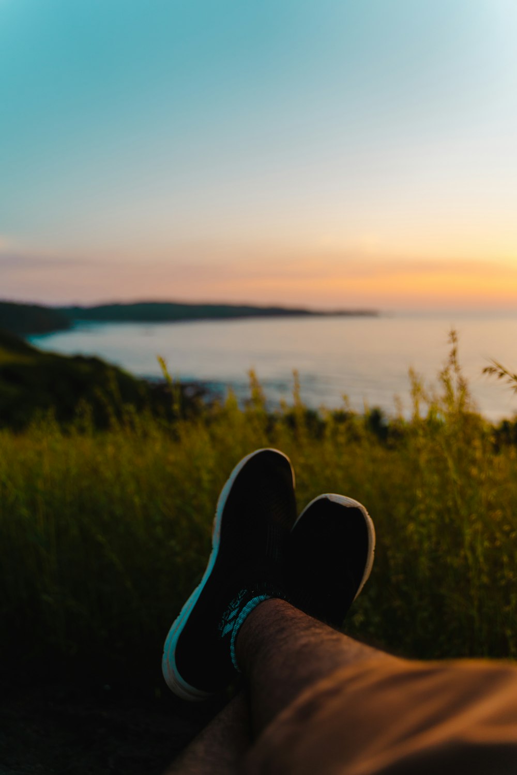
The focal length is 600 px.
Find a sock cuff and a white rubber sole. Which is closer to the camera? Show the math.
Sock cuff: at (241, 622), depth ~ 55.1 cm
White rubber sole: at (194, 598), depth ~ 63.8 cm
Depths: 55.1 < 63.8
Closer to the camera: sock cuff
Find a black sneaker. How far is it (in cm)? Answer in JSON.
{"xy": [234, 575], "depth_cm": 63.7}
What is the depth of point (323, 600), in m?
0.667
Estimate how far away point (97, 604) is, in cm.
79.3
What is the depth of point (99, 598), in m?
0.811
